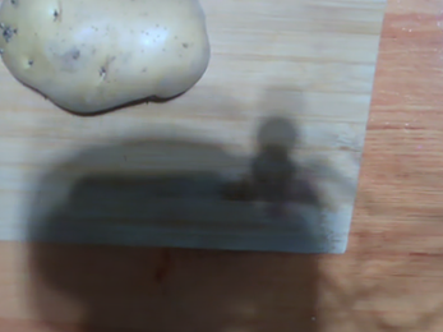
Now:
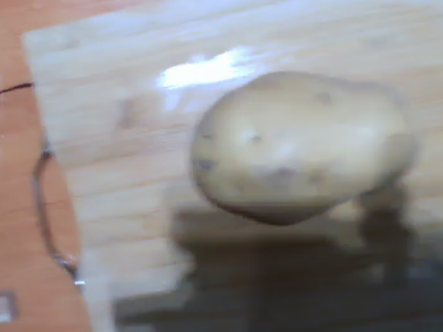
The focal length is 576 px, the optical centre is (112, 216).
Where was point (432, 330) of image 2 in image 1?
[192, 243]
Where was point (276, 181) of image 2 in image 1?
[66, 62]
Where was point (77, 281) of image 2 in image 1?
out of view
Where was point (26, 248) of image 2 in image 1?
out of view
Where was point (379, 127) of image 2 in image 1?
[171, 32]
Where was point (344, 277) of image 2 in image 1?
[126, 180]
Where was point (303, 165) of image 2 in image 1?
[94, 52]
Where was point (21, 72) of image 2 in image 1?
out of view
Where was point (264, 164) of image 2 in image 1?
[58, 41]
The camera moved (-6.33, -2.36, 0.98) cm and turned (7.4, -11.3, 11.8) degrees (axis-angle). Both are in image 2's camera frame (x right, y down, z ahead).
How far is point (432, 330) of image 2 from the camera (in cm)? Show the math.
Match in image 1: (192, 243)
Lens distortion: small
With the camera's turn undone = (192, 243) rotated by (-7.4, 11.3, -11.8) degrees = (326, 291)
Disparity in x = 326 − 432 = -106 px
Pixels from centre = 326 − 112 = 214 px
Depth = (focal length × move right − pixels from centre × move ahead) / disparity = (576 × (-6.33) − 214 × 0.98) / (-106) = (-3646.08 − 209.72) / (-106) = -3855.8 / (-106) = 36.4 cm
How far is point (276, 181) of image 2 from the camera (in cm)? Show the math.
Match in image 1: (66, 62)
Lens distortion: small
With the camera's turn undone = (66, 62) rotated by (-7.4, 11.3, -11.8) degrees = (157, 140)
Disparity in x = 157 − 276 = -119 px
Pixels from centre = 157 − 112 = 45 px
Depth = (focal length × move right − pixels from centre × move ahead) / disparity = (576 × (-6.33) − 45 × 0.98) / (-119) = (-3646.08 − 44.1) / (-119) = -3690.18 / (-119) = 31.0 cm
